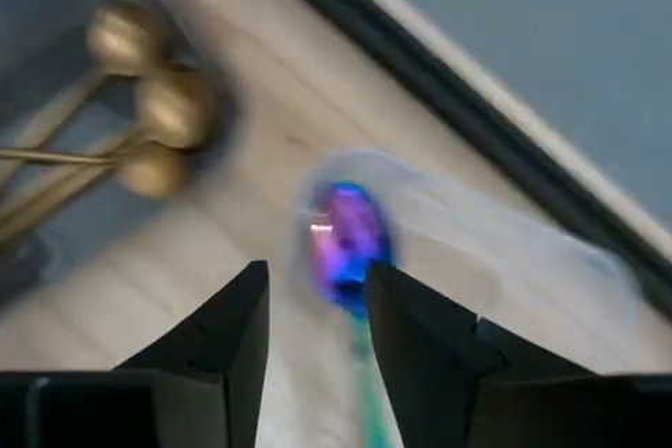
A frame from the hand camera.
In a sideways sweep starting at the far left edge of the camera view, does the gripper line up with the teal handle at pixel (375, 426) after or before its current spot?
After.
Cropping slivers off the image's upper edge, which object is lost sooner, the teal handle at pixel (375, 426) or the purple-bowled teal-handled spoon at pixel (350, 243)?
The purple-bowled teal-handled spoon.
